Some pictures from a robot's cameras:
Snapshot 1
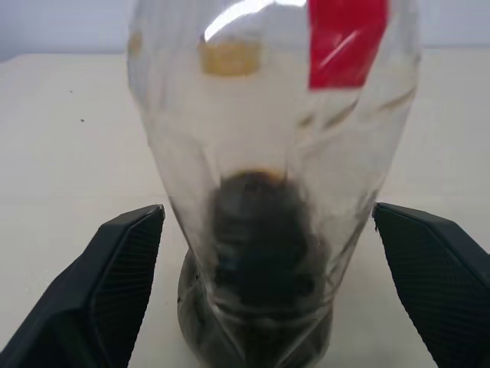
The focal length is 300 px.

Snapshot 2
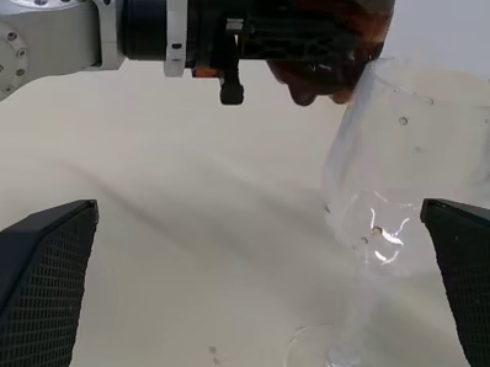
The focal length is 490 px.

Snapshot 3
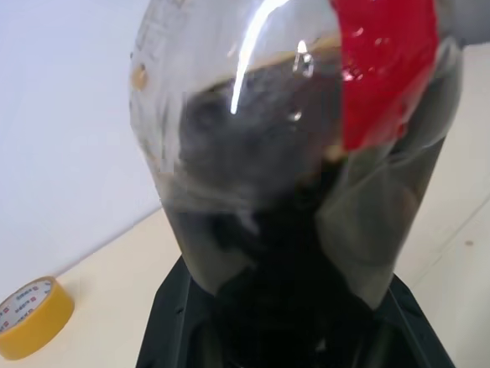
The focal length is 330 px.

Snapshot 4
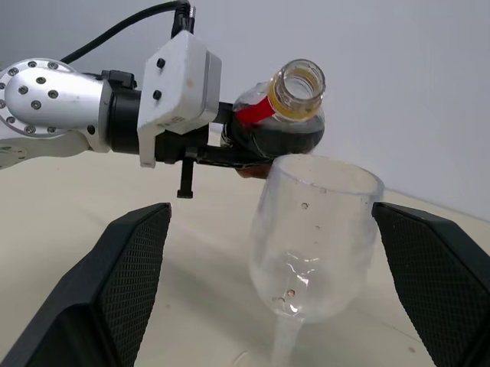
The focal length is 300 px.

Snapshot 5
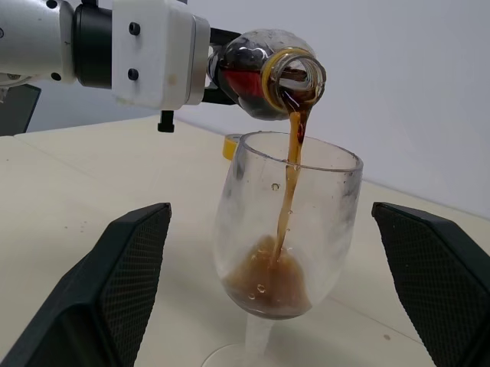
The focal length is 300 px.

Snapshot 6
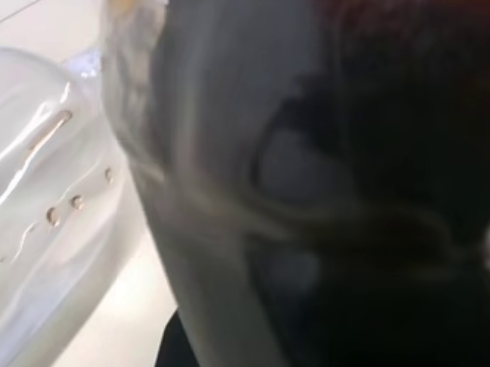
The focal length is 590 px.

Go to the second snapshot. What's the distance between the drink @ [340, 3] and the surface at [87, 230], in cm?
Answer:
22.3 cm.
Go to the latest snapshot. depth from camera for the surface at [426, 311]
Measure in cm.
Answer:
8.6 cm.
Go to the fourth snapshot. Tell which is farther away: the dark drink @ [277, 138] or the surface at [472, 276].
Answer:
The dark drink @ [277, 138].
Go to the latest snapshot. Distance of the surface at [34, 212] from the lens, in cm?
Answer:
19.3 cm.
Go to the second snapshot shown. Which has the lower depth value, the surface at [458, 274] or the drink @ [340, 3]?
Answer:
The surface at [458, 274].
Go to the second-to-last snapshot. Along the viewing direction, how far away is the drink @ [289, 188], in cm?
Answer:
14.2 cm.
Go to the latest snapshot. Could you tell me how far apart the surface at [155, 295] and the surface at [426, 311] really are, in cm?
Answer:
10.6 cm.
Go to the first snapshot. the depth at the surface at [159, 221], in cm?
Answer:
9.6 cm.
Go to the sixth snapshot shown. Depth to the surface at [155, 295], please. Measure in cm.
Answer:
17.7 cm.
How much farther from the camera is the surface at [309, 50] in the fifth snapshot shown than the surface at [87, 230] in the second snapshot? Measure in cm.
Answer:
5.4 cm.
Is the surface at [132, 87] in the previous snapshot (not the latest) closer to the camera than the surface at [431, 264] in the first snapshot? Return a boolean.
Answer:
False
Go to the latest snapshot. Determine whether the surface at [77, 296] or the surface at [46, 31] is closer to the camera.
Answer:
The surface at [77, 296].
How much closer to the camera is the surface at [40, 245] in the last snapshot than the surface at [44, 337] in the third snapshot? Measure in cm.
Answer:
16.8 cm.
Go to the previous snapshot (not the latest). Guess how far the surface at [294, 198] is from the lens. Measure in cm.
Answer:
14.4 cm.
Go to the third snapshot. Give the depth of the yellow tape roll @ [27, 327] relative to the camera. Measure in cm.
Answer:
34.6 cm.
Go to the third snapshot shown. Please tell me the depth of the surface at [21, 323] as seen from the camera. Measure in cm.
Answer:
34.7 cm.
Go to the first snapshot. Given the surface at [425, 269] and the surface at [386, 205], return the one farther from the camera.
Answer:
The surface at [386, 205].
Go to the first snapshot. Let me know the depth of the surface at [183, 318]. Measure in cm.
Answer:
9.1 cm.
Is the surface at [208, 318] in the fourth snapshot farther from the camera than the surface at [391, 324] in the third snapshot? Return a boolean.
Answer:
True
